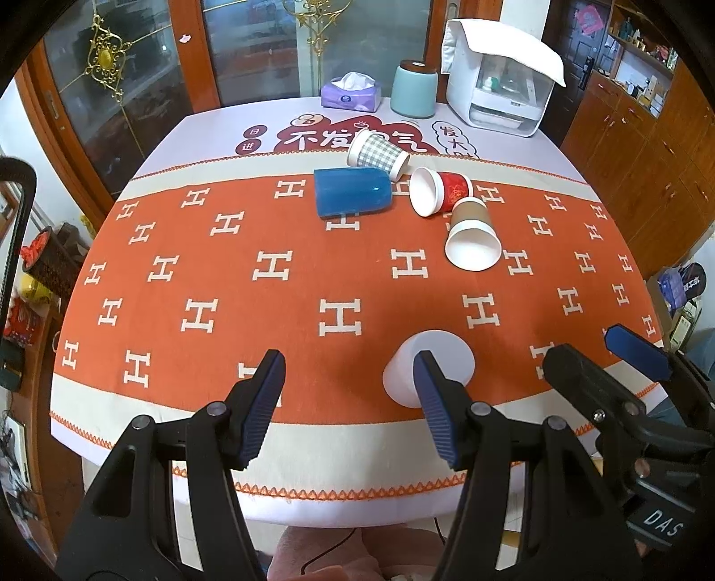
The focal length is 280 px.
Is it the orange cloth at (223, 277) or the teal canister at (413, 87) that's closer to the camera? The orange cloth.
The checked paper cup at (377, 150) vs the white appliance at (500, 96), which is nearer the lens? The checked paper cup.
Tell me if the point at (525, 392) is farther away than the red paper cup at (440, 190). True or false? False.
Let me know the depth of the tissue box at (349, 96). 21.8 in.
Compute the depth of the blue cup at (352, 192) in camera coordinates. 14.0 in.
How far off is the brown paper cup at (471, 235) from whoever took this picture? 12.8 in.
